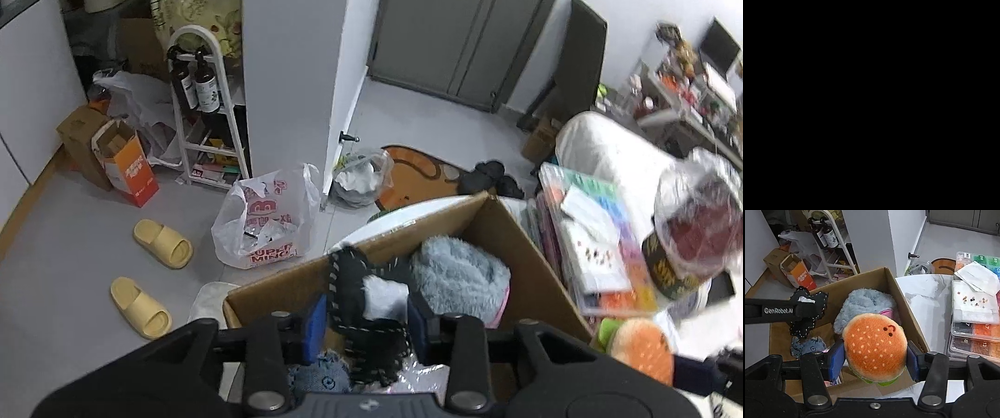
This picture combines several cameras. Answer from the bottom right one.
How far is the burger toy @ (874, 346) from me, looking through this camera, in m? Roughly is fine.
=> The burger toy @ (874, 346) sits about 0.13m away.
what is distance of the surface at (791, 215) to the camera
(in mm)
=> 1455mm from the camera.
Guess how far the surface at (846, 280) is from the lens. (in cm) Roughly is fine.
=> Approximately 29cm.
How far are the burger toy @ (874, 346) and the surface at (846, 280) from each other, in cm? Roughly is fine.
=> 19cm
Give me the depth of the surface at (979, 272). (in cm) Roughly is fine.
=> 30cm.
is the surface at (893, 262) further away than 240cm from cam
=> no
